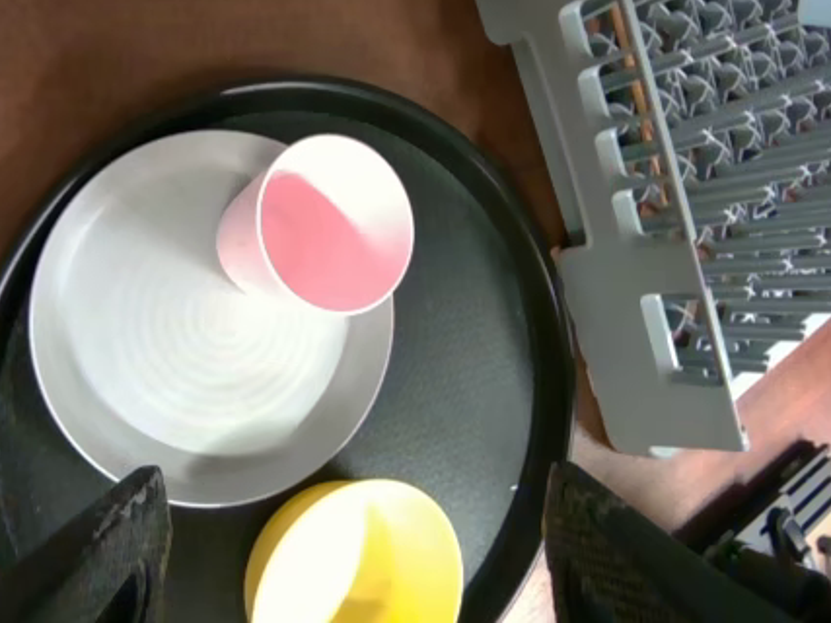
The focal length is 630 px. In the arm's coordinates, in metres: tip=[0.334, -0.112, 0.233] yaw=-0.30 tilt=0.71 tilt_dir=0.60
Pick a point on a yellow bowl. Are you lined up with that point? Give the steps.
Yellow bowl: at (357, 561)
Where the gripper would land if lowered straight down: (123, 377)
Error right in the picture ≈ 0.132 m
Error up in the picture ≈ -0.109 m
Picture right, in the arm's axes = (cos(yaw), sin(yaw)) = (cos(-0.30), sin(-0.30)) = (0.955, -0.296)
Picture up, in the arm's axes = (-sin(yaw), cos(yaw)) = (0.296, 0.955)
Move = error right * picture right + error up * picture up = 0.132 * (0.955, -0.296) + (-0.109) * (0.296, 0.955) = (0.094, -0.143) m
Goal = tip + move = (0.334, -0.112) + (0.094, -0.143) = (0.428, -0.255) m
Length of the move = sqrt(0.094^2 + (-0.143)^2) = 0.171 m
Lined up (within 0.02 m)? 0.171 >= 0.02, so no
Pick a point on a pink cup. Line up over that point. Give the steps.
Pink cup: at (314, 232)
Where the gripper would land if lowered straight down: (123, 377)
Error right in the picture ≈ 0.087 m
Error up in the picture ≈ 0.075 m
Picture right, in the arm's axes = (cos(yaw), sin(yaw)) = (cos(-0.30), sin(-0.30)) = (0.955, -0.296)
Picture up, in the arm's axes = (-sin(yaw), cos(yaw)) = (0.296, 0.955)
Move = error right * picture right + error up * picture up = 0.087 * (0.955, -0.296) + 0.075 * (0.296, 0.955) = (0.105, 0.046) m
Goal = tip + move = (0.334, -0.112) + (0.105, 0.046) = (0.439, -0.066) m
Length of the move = sqrt(0.105^2 + 0.046^2) = 0.115 m
Lined up already (within 0.02 m)? 0.115 >= 0.02, so no
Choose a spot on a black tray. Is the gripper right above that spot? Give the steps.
Black tray: at (466, 429)
Where the gripper would land if lowered straight down: (123, 377)
Error right in the picture ≈ 0.213 m
Error up in the picture ≈ -0.040 m
Picture right, in the arm's axes = (cos(yaw), sin(yaw)) = (cos(-0.30), sin(-0.30)) = (0.955, -0.296)
Picture up, in the arm's axes = (-sin(yaw), cos(yaw)) = (0.296, 0.955)
Move = error right * picture right + error up * picture up = 0.213 * (0.955, -0.296) + (-0.040) * (0.296, 0.955) = (0.192, -0.101) m
Goal = tip + move = (0.334, -0.112) + (0.192, -0.101) = (0.526, -0.213) m
Length of the move = sqrt(0.192^2 + (-0.101)^2) = 0.217 m
Lined up (within 0.02 m)? 0.217 >= 0.02, so no
